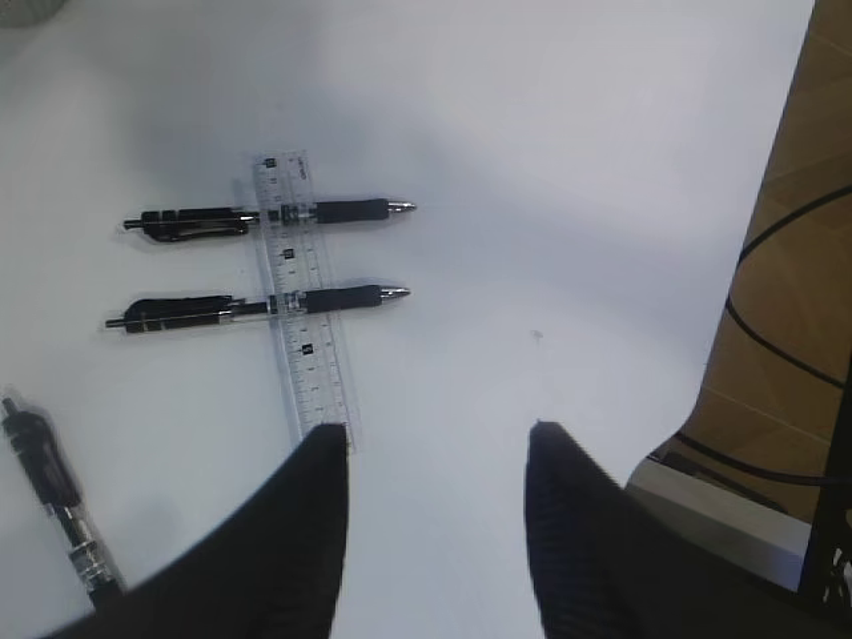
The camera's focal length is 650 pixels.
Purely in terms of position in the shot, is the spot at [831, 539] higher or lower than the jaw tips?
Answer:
lower
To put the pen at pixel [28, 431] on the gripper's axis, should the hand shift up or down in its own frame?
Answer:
down
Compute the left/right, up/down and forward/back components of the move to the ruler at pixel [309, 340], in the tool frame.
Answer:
left 2.5 inches, down 2.6 inches, forward 7.9 inches
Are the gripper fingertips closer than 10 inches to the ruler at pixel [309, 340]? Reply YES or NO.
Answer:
YES
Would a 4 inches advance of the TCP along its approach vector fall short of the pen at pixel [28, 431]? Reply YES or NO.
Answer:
YES
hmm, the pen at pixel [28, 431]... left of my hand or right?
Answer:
left
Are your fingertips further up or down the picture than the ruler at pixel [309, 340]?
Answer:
down
